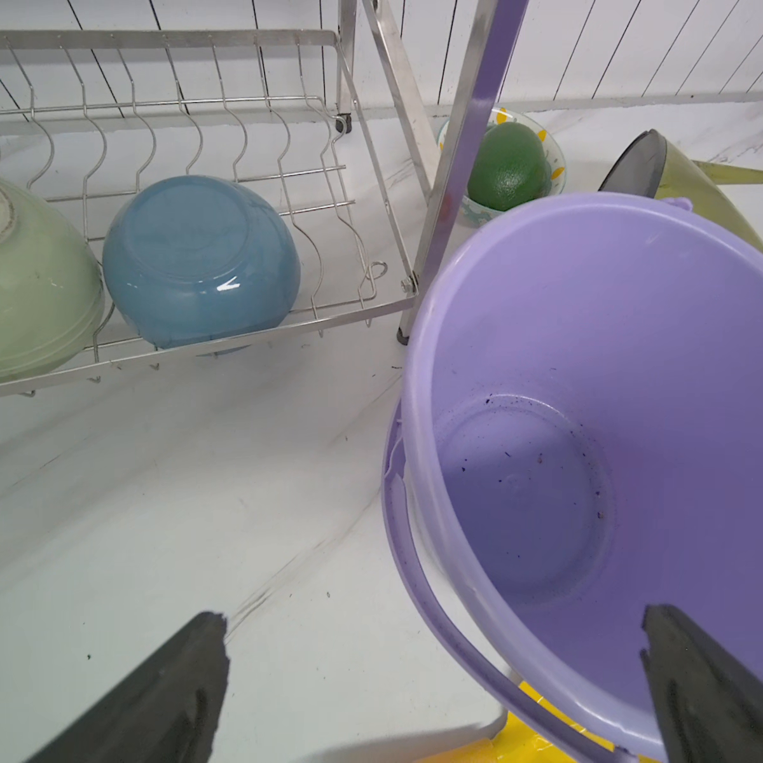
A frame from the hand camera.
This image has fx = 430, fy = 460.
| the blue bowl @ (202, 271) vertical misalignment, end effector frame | 32 mm up. |
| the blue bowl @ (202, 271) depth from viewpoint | 240 mm. |
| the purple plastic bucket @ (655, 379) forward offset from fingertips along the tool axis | 173 mm. |
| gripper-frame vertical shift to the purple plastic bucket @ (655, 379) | 29 mm down. |
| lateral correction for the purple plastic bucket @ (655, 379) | Right. |
